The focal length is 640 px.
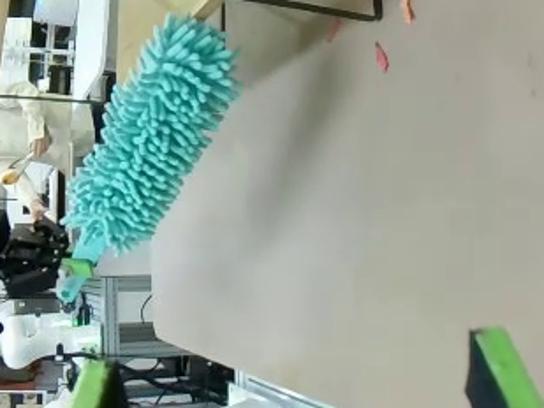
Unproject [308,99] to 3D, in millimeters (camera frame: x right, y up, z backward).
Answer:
(41, 116, -695)

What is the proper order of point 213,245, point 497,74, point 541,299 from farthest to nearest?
point 213,245
point 497,74
point 541,299

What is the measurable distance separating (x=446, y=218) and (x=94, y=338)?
7.235 ft

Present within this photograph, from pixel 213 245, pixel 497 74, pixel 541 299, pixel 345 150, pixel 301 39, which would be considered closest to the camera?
pixel 541 299

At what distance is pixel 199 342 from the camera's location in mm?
1007

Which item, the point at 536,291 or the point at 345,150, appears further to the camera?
the point at 345,150

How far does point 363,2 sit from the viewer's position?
1.956ft

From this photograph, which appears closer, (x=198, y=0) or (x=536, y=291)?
(x=536, y=291)

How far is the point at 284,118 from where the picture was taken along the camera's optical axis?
748 mm

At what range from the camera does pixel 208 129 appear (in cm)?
62.6

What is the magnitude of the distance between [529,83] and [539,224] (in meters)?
0.098

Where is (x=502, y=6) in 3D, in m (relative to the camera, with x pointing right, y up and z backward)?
(0.170, 0.144, -0.427)

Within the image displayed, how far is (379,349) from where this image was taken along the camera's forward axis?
1.867 ft

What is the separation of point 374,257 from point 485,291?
0.481 feet

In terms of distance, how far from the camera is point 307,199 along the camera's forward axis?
0.693 metres

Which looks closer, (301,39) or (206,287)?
(301,39)

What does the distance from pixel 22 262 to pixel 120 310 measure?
1.854 meters

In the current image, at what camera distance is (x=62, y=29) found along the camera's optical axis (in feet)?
15.639

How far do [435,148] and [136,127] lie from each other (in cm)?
29.7

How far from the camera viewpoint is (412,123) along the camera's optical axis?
527mm

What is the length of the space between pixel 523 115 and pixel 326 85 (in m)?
0.279

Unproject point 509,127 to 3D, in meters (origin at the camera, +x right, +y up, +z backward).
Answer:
(0.170, 0.053, -0.427)

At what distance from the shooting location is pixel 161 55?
23.12 inches
